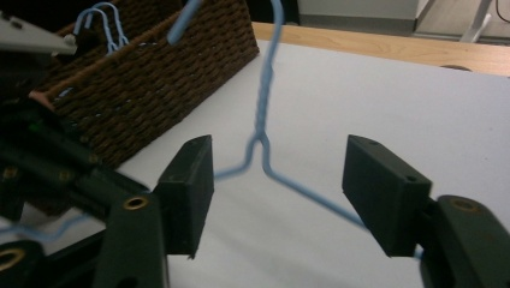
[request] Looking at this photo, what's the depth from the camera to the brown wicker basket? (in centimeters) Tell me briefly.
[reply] I'd estimate 30.8 cm.
